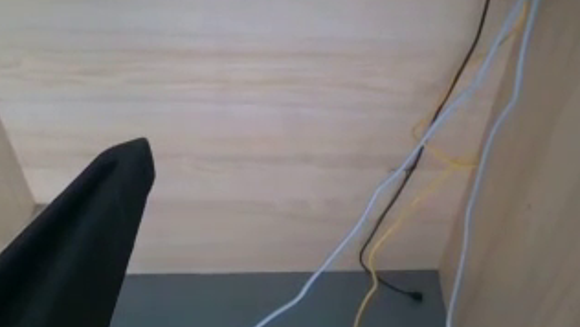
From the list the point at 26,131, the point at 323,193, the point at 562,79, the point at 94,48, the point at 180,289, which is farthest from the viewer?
the point at 180,289

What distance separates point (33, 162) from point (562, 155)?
0.753 meters

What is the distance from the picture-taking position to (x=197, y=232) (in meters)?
1.090

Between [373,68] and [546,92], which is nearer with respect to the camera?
[546,92]

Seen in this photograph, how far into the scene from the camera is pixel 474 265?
3.157 feet

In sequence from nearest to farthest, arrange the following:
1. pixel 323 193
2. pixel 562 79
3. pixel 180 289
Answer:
pixel 562 79, pixel 323 193, pixel 180 289

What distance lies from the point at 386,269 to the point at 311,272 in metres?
0.148

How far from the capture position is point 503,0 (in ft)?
2.471

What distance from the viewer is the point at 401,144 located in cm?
94.1

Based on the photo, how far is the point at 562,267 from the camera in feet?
2.241

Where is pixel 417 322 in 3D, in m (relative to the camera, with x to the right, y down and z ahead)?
(0.236, 0.296, 1.090)

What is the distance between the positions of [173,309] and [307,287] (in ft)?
0.805

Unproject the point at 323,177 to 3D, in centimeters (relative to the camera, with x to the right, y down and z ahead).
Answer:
(5.8, 2.6, 99.3)

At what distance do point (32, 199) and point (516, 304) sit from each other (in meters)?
0.741

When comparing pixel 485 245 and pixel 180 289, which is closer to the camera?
pixel 485 245

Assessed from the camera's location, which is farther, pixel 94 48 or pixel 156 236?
pixel 156 236

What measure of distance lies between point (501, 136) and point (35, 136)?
0.676m

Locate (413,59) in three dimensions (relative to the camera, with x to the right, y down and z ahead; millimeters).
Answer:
(173, -141, 833)

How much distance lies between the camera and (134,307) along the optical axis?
111.4 centimetres

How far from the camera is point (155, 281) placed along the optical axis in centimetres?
114.2

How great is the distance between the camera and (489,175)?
2.956 feet

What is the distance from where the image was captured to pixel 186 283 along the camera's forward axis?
44.86 inches

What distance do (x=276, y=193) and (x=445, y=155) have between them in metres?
0.286
